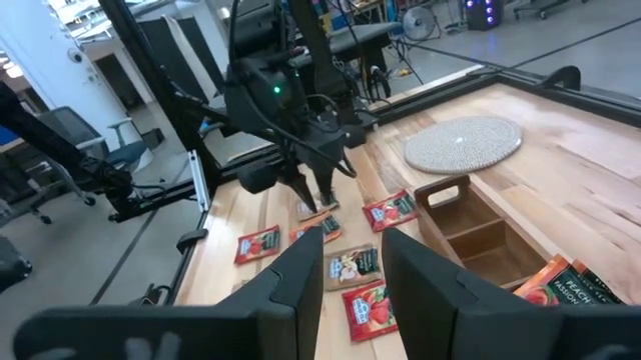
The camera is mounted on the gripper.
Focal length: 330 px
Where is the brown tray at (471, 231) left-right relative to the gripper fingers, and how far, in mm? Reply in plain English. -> To line the gripper up with the brown tray at (471, 231), it needs to move 146 millimetres to the right.
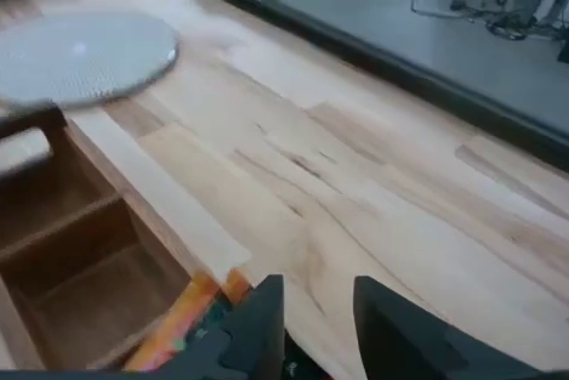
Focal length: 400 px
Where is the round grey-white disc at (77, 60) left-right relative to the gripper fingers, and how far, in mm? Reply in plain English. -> To line the gripper up with the round grey-white disc at (77, 60), it needs to move 209 millimetres to the left.
